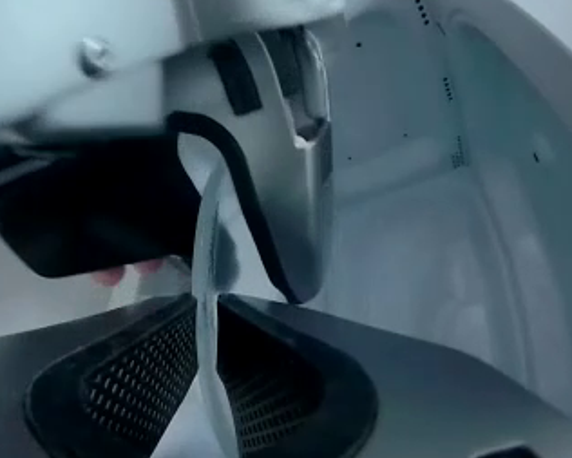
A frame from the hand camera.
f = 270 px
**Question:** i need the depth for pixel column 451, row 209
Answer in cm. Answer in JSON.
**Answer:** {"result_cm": 29.6}

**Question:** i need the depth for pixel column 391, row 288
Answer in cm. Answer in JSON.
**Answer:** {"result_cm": 30.8}

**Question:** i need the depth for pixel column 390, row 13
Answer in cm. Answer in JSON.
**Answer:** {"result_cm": 14.2}

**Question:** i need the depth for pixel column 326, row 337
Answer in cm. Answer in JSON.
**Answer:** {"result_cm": 6.7}

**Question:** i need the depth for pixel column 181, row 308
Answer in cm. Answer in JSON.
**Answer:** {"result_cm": 7.8}

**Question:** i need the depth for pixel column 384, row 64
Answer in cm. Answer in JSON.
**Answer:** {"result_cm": 19.0}

